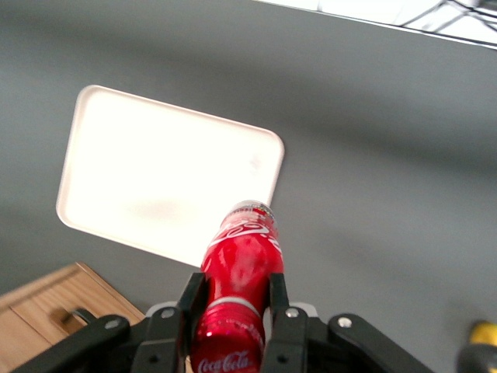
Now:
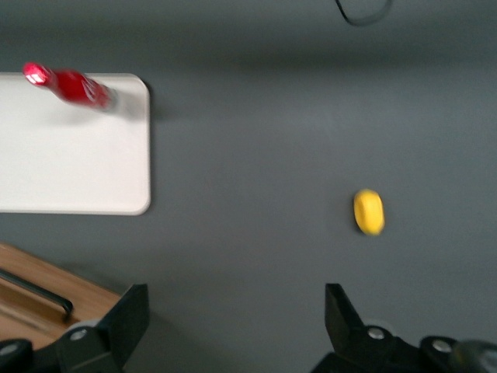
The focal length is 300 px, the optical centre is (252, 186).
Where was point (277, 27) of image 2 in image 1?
[453, 126]
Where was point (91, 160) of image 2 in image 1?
[205, 215]
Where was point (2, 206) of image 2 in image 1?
[100, 236]
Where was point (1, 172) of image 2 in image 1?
[108, 201]
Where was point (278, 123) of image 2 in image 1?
[422, 232]
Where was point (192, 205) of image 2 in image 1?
[300, 292]
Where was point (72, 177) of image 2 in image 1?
[180, 227]
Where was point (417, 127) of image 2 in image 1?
out of view
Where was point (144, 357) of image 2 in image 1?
out of view
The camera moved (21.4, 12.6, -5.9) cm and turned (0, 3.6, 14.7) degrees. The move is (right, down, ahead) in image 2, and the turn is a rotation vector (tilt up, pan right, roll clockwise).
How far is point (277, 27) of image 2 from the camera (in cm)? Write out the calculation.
Same point in image 1: (453, 126)
Lens distortion: small
Without the rotation = (453, 126) rotated by (0, -3.6, -14.7) degrees = (406, 83)
Parallax in x = 406 − 277 = 129 px
Pixels from centre = 406 − 252 = 154 px
Depth = (focal length × move right − pixels from centre × move ahead) / parallax = (300 × 21.4 − 154 × (-5.9)) / 129 = (6420 − (-908.6)) / 129 = 7328.6 / 129 = 56.8 cm
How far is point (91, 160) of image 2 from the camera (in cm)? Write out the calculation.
Same point in image 1: (205, 215)
Lens distortion: small
Without the rotation = (205, 215) rotated by (0, -3.6, -14.7) degrees = (195, 229)
Parallax in x = 195 − 91 = 104 px
Pixels from centre = 195 − 252 = -57 px
Depth = (focal length × move right − pixels from centre × move ahead) / parallax = (300 × 21.4 − (-57) × (-5.9)) / 104 = (6420 − 336.3) / 104 = 6083.7 / 104 = 58.5 cm
